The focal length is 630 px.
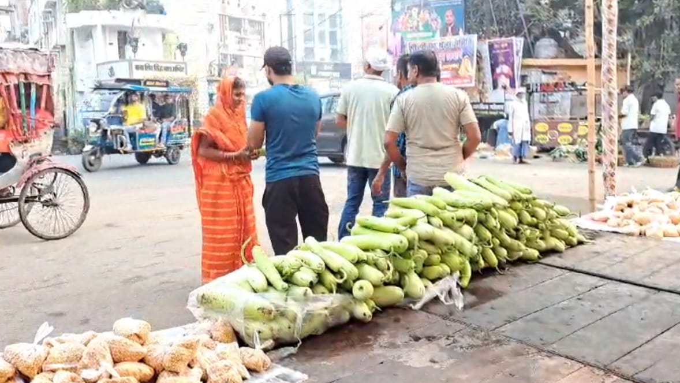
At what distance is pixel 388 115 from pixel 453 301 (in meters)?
2.50

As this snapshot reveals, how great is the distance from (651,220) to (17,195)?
650 cm

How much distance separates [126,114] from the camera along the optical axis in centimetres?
1672

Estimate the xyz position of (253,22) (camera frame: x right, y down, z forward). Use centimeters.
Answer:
(-481, -937, 3521)

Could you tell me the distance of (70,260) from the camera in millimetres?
6280

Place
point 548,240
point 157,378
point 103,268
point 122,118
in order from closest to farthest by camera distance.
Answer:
point 157,378 < point 548,240 < point 103,268 < point 122,118

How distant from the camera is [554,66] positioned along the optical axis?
57.1ft

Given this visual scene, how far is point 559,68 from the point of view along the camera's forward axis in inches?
683

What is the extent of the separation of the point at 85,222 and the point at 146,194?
2672mm

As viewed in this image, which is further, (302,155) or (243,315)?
(302,155)

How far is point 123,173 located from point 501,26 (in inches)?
460

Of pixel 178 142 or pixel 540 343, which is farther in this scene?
pixel 178 142

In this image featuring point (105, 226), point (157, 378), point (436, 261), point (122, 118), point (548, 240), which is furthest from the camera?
point (122, 118)

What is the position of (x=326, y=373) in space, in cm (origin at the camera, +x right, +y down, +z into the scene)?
(-5, 64, 225)

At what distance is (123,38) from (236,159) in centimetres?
2518

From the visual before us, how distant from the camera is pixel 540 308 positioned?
290 centimetres

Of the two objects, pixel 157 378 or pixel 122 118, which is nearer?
pixel 157 378

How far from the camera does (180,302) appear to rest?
4.70m

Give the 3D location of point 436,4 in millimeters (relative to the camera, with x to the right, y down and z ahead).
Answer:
(2867, -5527, 18743)

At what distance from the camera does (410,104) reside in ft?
14.7

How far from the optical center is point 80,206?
7.65 meters

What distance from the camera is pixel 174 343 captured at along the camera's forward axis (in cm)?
230

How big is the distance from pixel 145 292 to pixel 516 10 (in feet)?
53.9
